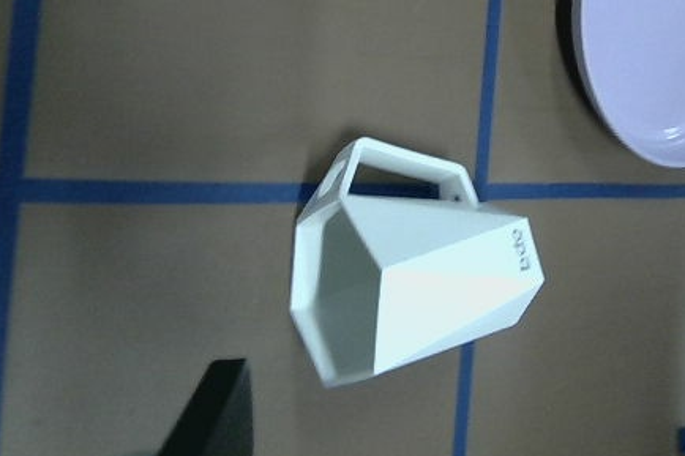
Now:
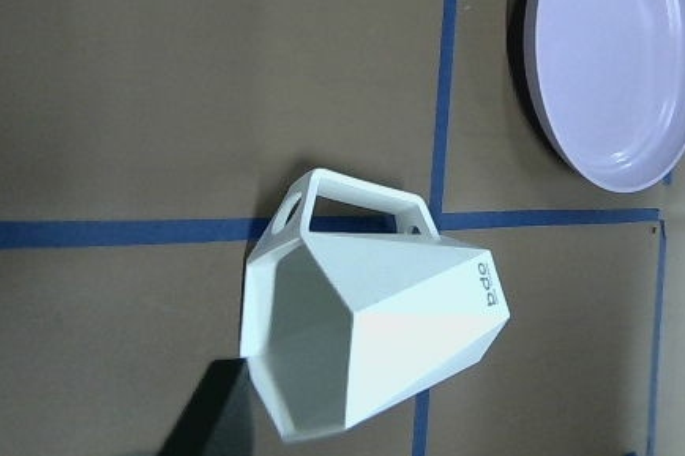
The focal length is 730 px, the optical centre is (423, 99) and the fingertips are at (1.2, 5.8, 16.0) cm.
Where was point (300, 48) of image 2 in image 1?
[348, 26]
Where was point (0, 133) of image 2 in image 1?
[78, 105]
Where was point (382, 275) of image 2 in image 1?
[414, 236]
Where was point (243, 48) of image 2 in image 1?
[295, 27]
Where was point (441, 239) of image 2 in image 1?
[480, 206]
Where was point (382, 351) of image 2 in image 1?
[407, 303]
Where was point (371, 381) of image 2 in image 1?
[400, 333]
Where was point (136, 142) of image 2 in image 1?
[197, 113]
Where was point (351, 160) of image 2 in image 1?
[397, 131]
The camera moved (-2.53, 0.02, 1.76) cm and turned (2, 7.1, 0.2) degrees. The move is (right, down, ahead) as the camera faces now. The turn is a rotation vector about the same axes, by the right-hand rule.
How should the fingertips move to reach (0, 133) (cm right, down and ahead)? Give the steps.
Same point in image 1: (78, 105)
Lens distortion: small
Corrected for the turn = (78, 105) rotated by (-2, -7.1, -0.2) degrees = (-41, 133)
Shift in x = -41 - 0 = -41 px
Pixels from centre = -41 - 423 = -464 px
Depth = (focal length × move right - pixels from centre × move ahead) / shift = (730 × (-2.53) - (-464) × 1.76) / (-41) = (-1846.9 - (-816.64)) / (-41) = -1030.26 / (-41) = 25.1 cm
Right of the camera = (x - centre x) × depth / focal length = (0 - 423) × 25.1 / 730 = -14.5 cm
Down from the camera = (y - centre y) × depth / focal length = (133 - 99) × 25.1 / 730 = 1.2 cm
From the fingertips = (right, down, depth) - fingertips = (-14.5, 1.2, 25.1) - (1.2, 5.8, 16.0) = (-15.7, -4.6, 9.1) cm
Is that point where the fingertips would close? no
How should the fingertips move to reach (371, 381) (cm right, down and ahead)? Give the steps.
Same point in image 1: (400, 333)
Lens distortion: small
Corrected for the turn = (400, 333) rotated by (-2, -7.1, -0.2) degrees = (309, 365)
Shift in x = 309 - 371 = -62 px
Pixels from centre = 309 - 423 = -114 px
Depth = (focal length × move right - pixels from centre × move ahead) / shift = (730 × (-2.53) - (-114) × 1.76) / (-62) = (-1846.9 - (-200.64)) / (-62) = -1646.26 / (-62) = 26.6 cm
Right of the camera = (x - centre x) × depth / focal length = (371 - 423) × 26.6 / 730 = -1.9 cm
Down from the camera = (y - centre y) × depth / focal length = (381 - 99) × 26.6 / 730 = 10.3 cm
From the fingertips = (right, down, depth) - fingertips = (-1.9, 10.3, 26.6) - (1.2, 5.8, 16.0) = (-3.1, 4.5, 10.6) cm
Is that point where the fingertips would close? no
